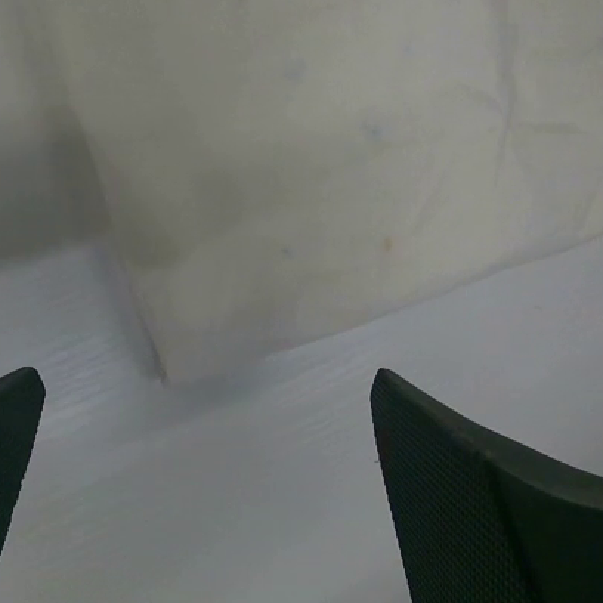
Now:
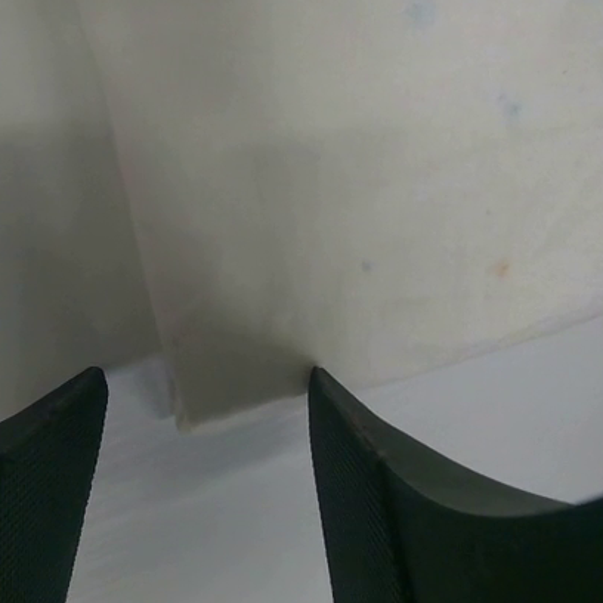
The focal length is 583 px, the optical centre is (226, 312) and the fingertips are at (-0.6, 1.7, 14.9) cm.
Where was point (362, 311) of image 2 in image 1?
[286, 284]
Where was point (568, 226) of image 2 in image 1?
[431, 211]
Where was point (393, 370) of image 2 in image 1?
[318, 329]
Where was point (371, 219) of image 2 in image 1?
[283, 216]
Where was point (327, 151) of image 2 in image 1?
[246, 171]
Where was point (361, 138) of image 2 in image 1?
[268, 160]
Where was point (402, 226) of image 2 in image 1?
[306, 220]
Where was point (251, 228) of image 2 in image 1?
[200, 229]
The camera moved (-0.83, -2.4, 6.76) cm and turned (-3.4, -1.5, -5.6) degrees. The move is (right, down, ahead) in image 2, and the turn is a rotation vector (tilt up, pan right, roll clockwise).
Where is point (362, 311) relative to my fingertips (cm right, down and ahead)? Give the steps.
Same point in image 1: (286, 284)
Lens distortion: small
Corrected for the turn = (286, 284) rotated by (3.4, 1.5, 5.6) degrees = (306, 256)
Shift in x = 306 - 362 = -56 px
Pixels from centre = 306 - 226 = 80 px
Depth = (focal length * move right - pixels from centre * move ahead) / shift = (583 * (-0.83) - 80 * 6.76) / (-56) = (-483.89 - 540.8) / (-56) = -1024.69 / (-56) = 18.3 cm
Right of the camera = (x - centre x) * depth / focal length = (362 - 226) * 18.3 / 583 = 4.3 cm
Down from the camera = (y - centre y) * depth / focal length = (311 - 312) * 18.3 / 583 = 0.0 cm
From the fingertips = (right, down, depth) - fingertips = (4.3, 0.0, 18.3) - (-0.6, 1.7, 14.9) = (4.9, -1.7, 3.4) cm
Between the fingers? no
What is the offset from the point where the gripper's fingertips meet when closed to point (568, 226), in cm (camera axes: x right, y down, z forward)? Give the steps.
Same point in image 1: (431, 211)
Lens distortion: small
Corrected for the turn = (431, 211) rotated by (3.4, 1.5, 5.6) degrees = (462, 196)
Shift in x = 462 - 568 = -106 px
Pixels from centre = 462 - 226 = 236 px
Depth = (focal length * move right - pixels from centre * move ahead) / shift = (583 * (-0.83) - 236 * 6.76) / (-106) = (-483.89 - 1595.36) / (-106) = -2079.25 / (-106) = 19.6 cm
Right of the camera = (x - centre x) * depth / focal length = (568 - 226) * 19.6 / 583 = 11.5 cm
Down from the camera = (y - centre y) * depth / focal length = (226 - 312) * 19.6 / 583 = -2.9 cm
From the fingertips = (right, down, depth) - fingertips = (11.5, -2.9, 19.6) - (-0.6, 1.7, 14.9) = (12.1, -4.6, 4.7) cm
Between the fingers? no
